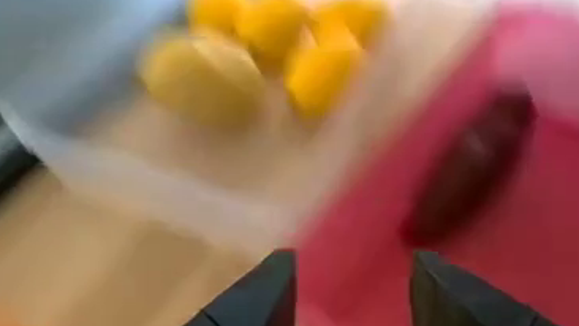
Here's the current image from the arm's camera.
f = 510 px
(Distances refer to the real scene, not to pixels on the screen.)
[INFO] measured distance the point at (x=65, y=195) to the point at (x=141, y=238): 6.7 centimetres
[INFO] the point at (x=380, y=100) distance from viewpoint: 37.7 centimetres
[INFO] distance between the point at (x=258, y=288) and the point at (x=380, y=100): 31.0 centimetres
